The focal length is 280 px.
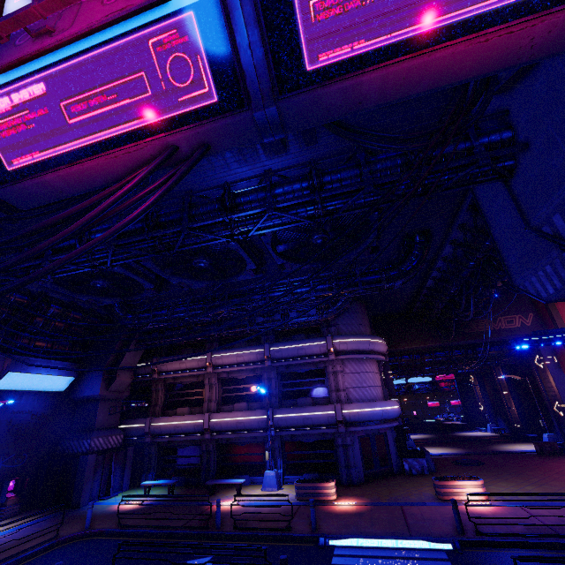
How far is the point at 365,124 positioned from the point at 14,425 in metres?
25.7

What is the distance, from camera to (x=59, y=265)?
404 centimetres

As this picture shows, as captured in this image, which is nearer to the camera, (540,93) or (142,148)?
(142,148)

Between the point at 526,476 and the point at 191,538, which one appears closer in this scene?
the point at 191,538

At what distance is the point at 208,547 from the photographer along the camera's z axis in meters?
8.06

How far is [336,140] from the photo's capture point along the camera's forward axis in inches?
370

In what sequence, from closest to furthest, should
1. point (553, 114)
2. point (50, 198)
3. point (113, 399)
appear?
point (50, 198), point (553, 114), point (113, 399)

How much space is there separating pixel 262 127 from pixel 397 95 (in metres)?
1.82

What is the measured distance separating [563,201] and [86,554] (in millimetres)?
19455

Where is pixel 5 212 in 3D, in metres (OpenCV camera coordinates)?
(-5.05, -1.28, 5.15)

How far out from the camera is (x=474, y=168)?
21.2ft

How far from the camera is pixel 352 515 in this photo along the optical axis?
13008mm

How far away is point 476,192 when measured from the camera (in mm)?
11531

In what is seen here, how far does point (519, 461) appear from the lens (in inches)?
811

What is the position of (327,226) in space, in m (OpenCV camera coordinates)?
(1.96, -2.46, 12.39)

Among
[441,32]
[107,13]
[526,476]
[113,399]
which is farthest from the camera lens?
[113,399]

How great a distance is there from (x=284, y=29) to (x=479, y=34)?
2.21 m

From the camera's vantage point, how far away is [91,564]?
1067cm

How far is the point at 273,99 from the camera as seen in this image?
3662 millimetres

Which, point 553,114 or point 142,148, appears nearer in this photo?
point 142,148

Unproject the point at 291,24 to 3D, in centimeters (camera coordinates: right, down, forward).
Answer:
(11, -312, 341)

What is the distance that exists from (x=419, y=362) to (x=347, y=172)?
95.6ft

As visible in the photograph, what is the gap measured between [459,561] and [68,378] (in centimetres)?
2447
